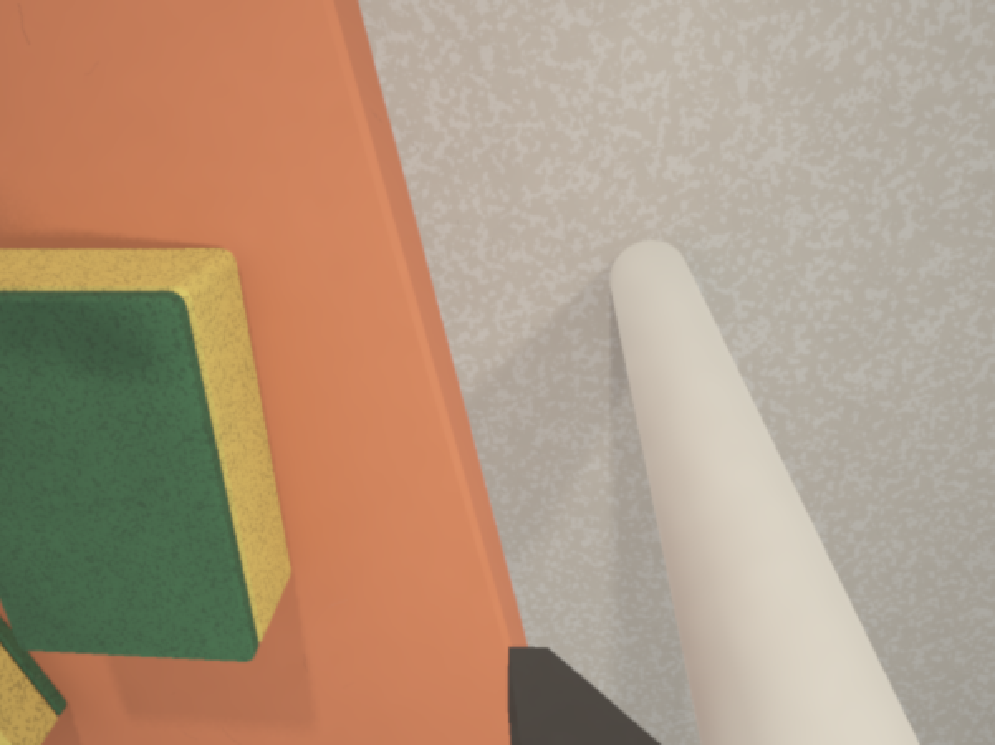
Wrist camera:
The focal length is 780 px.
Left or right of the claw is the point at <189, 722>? That's left.
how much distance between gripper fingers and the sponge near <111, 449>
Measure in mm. About 110 millimetres from the sponge near <111, 449>.
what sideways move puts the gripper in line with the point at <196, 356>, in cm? Estimate: 2.9 centimetres to the left.
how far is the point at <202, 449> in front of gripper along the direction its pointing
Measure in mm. 93 millimetres or so.
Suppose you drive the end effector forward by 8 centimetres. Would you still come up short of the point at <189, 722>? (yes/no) Yes
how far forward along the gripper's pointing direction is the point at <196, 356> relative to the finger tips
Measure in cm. 9.1 centimetres from the fingertips.
